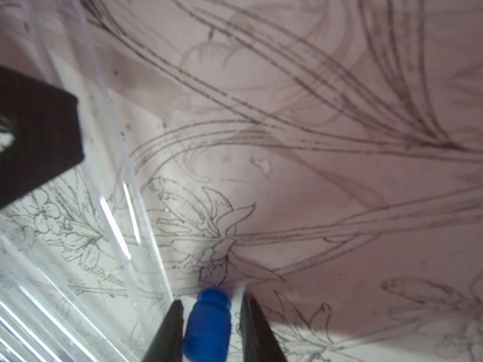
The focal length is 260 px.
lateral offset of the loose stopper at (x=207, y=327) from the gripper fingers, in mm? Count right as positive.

-2

